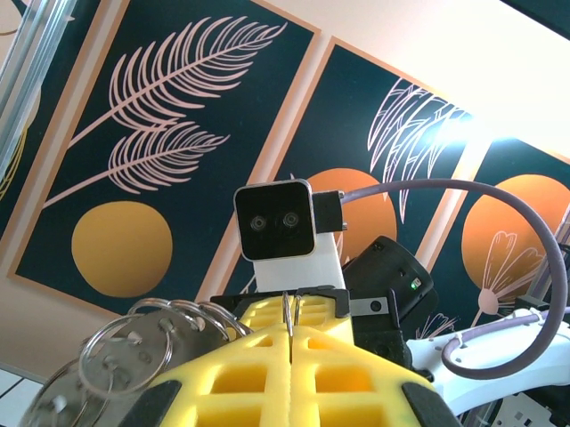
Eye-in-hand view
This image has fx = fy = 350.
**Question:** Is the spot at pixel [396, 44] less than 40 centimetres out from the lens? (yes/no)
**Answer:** No.

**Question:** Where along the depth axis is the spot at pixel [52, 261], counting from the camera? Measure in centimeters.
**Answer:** 62

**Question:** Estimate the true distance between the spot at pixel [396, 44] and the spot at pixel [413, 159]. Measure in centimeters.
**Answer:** 21

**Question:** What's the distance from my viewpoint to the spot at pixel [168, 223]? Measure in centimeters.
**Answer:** 64

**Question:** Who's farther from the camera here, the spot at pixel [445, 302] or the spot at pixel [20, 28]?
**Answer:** spot at pixel [445, 302]

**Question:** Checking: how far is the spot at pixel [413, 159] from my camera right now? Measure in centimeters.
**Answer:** 66

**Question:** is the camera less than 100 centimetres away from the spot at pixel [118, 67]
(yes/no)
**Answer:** Yes.

